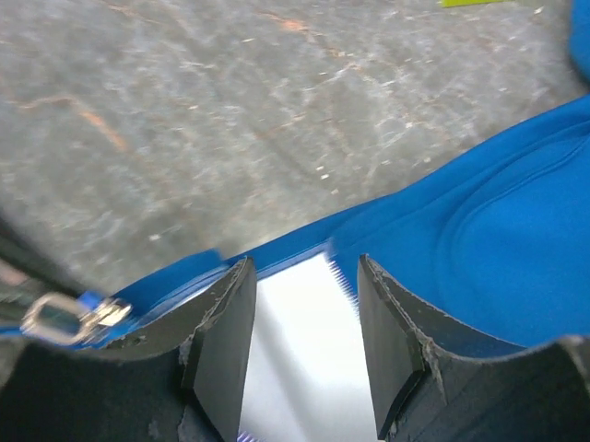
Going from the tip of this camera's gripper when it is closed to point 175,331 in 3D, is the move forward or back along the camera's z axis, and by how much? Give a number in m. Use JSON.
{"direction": "back", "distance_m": 0.067}

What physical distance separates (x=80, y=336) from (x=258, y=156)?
171 millimetres

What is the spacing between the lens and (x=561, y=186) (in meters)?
0.236

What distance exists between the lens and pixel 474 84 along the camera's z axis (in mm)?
286

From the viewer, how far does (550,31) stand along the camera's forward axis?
0.942ft

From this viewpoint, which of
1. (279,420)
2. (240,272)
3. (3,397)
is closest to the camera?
(3,397)

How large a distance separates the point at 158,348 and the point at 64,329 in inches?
5.31

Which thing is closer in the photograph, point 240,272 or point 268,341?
point 240,272

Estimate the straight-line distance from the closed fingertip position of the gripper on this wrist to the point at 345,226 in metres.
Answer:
0.120

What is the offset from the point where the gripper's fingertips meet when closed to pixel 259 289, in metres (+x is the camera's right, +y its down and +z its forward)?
(-0.028, 0.029, 0.122)

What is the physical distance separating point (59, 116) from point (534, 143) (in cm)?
36.3

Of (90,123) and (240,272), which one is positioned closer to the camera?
(240,272)

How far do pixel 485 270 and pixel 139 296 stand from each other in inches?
8.33

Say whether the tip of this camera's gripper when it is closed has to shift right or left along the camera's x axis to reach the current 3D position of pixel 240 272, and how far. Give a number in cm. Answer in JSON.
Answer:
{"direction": "left", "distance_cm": 2.1}

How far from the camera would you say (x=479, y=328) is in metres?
0.224

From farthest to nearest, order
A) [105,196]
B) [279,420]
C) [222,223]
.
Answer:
1. [105,196]
2. [222,223]
3. [279,420]

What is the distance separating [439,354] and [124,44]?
0.369 meters

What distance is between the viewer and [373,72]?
11.85 inches

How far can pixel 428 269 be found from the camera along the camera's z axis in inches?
9.97

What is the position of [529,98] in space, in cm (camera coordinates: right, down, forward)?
(16.8, -8.8, 27.7)

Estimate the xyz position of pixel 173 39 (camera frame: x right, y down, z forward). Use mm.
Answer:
(-101, -153, 337)

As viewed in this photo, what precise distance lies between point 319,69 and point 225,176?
0.363 feet

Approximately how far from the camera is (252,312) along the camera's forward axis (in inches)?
5.32

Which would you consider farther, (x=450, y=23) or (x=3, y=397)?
(x=450, y=23)

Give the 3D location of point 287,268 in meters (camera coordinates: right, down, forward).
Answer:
(-0.005, 0.032, 0.272)

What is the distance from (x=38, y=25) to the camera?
0.364 meters

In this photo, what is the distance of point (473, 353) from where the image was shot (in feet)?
0.206
